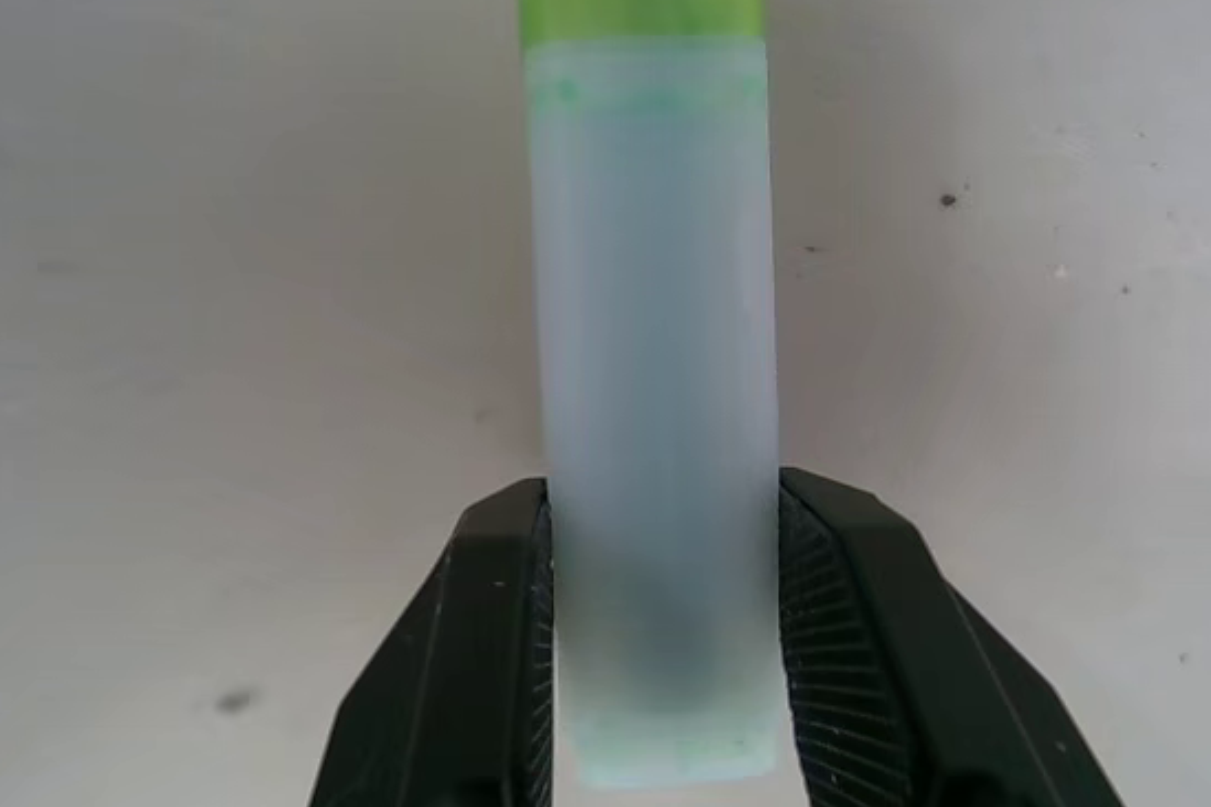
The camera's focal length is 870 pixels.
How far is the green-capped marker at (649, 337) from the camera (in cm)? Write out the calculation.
Physical size: about 2.3 cm
Edge pixels: (540, 342), (773, 332)
Size in pixels = sqrt((773 - 540)^2 + (342 - 332)^2) = 233 px
Distance = focal length * physical size / size in pixels = 870 * 2.3 / 233 = 8.6 cm
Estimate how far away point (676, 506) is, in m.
0.084
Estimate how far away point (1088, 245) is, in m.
0.128
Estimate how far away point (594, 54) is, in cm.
7.7
